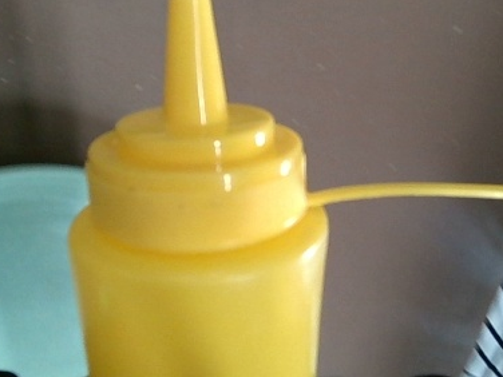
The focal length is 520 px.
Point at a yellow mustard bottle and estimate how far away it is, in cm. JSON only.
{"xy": [198, 242], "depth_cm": 7.7}
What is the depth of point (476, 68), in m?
0.347
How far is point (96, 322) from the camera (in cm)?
8.0
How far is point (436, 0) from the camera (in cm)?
30.6
